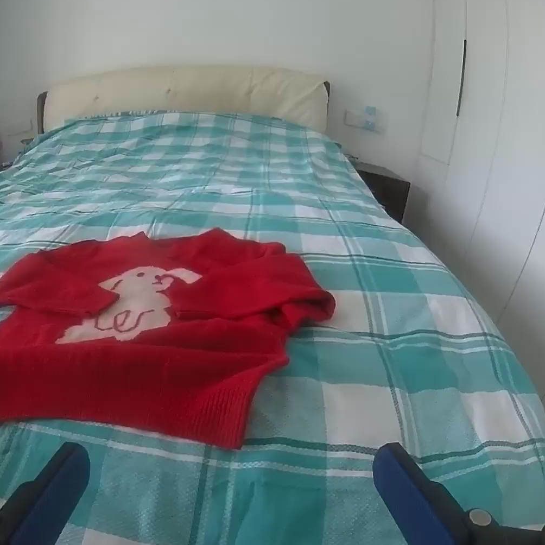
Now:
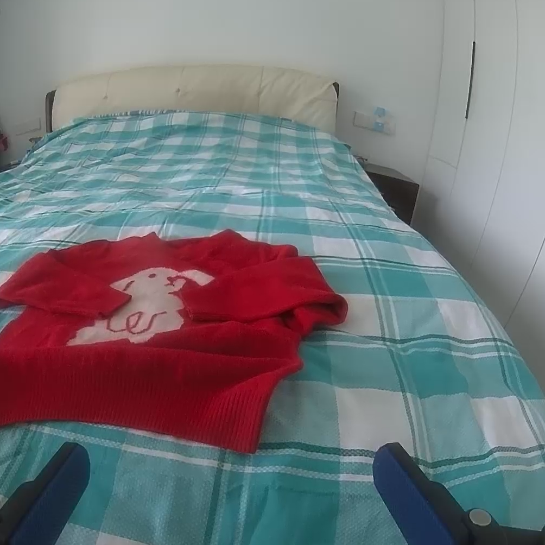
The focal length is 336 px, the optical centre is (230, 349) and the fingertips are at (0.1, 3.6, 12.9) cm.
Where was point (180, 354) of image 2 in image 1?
[166, 351]
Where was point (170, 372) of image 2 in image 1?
[156, 369]
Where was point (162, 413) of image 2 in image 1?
[147, 410]
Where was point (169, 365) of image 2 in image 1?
[155, 362]
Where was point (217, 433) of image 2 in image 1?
[202, 429]
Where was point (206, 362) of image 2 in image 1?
[191, 359]
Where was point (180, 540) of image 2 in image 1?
[166, 535]
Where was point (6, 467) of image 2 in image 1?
out of view
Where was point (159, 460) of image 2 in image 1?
[145, 456]
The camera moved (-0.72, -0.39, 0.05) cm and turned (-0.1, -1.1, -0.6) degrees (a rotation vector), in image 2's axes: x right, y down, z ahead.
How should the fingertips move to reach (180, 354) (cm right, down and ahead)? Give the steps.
Match in image 1: (166, 351)
Lens distortion: small
Without the rotation = (166, 351) rotated by (0.1, 1.1, 0.6) degrees = (173, 350)
Disparity in x = 173 - 180 = -7 px, too small to triangulate
Depth ≈ 29.6 cm
Right of the camera = (x - centre x) · depth / focal length = (180 - 230) · 29.6 / 336 = -4.4 cm
Down from the camera = (y - centre y) · depth / focal length = (354 - 349) · 29.6 / 336 = 0.4 cm
Offset = (right, down, depth) - fingertips = (-4.4, 0.4, 29.6) - (0.1, 3.6, 12.9) = (-4.5, -3.2, 16.7) cm
If I closed now, would that point be between the fingertips? no
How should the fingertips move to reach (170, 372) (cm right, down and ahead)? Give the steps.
Match in image 1: (156, 369)
Lens distortion: small
Without the rotation = (156, 369) rotated by (0.1, 1.1, 0.6) degrees = (163, 368)
Disparity in x = 163 - 170 = -7 px, too small to triangulate
Depth ≈ 28.9 cm
Right of the camera = (x - centre x) · depth / focal length = (170 - 230) · 28.9 / 336 = -5.2 cm
Down from the camera = (y - centre y) · depth / focal length = (372 - 349) · 28.9 / 336 = 2.0 cm
Offset = (right, down, depth) - fingertips = (-5.2, 2.0, 28.9) - (0.1, 3.6, 12.9) = (-5.3, -1.6, 16.0) cm
If I closed now, would that point be between the fingertips? no
